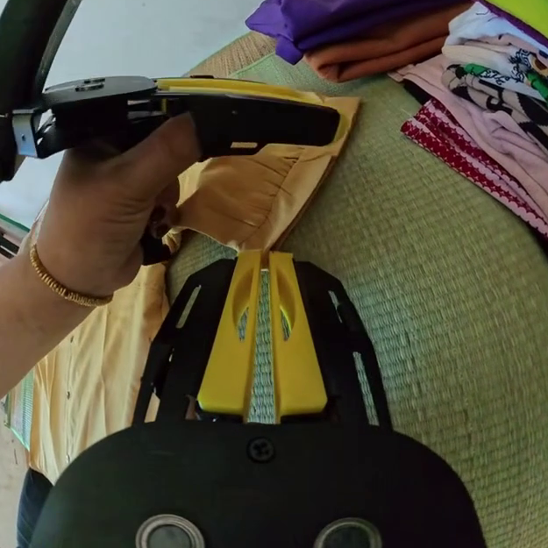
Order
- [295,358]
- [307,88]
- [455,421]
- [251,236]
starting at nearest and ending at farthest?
[295,358]
[455,421]
[251,236]
[307,88]

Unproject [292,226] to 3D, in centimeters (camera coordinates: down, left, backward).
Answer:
(-3.9, -1.5, -20.1)

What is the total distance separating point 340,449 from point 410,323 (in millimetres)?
116

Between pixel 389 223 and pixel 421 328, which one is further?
pixel 389 223

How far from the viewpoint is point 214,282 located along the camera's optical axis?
0.095 metres

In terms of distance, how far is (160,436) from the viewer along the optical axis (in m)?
0.046

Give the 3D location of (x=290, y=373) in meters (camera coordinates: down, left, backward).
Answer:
(0.029, -0.005, -0.068)

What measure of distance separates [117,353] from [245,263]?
0.853ft

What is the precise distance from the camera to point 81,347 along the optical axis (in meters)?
0.320

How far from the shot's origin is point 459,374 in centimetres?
11.5

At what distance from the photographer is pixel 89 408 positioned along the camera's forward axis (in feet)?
0.852

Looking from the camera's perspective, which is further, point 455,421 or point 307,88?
point 307,88

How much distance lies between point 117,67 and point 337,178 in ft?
2.512

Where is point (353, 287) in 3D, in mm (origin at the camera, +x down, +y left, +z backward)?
(9, -55, -164)

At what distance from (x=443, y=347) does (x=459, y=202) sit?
99 mm

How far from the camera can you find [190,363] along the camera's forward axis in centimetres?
6.8

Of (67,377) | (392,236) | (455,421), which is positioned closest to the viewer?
(455,421)

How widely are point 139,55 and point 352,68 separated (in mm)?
653

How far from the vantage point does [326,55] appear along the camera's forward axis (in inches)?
7.32

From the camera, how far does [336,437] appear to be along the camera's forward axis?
0.160 ft

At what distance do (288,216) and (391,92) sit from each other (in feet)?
0.586

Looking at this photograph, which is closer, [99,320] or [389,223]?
[389,223]

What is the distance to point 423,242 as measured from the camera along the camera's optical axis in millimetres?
149
